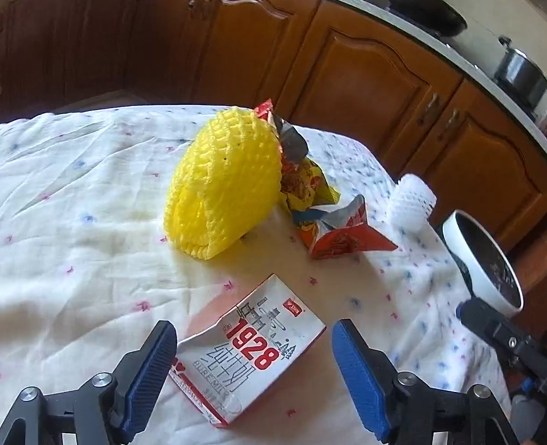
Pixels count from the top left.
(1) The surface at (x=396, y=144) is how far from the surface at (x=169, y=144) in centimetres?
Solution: That's roughly 68.7cm.
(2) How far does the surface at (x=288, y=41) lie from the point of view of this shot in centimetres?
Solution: That's 76.0cm.
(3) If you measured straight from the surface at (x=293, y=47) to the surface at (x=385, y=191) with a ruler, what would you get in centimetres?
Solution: That's roughly 63.8cm.
